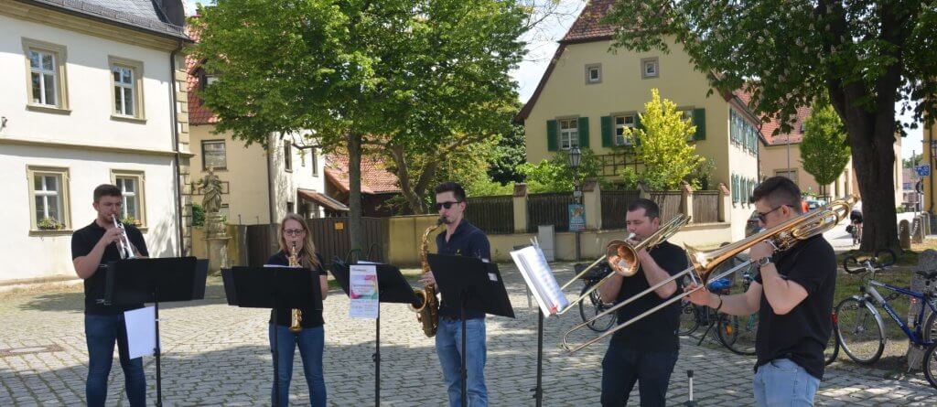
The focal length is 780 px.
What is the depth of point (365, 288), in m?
5.42
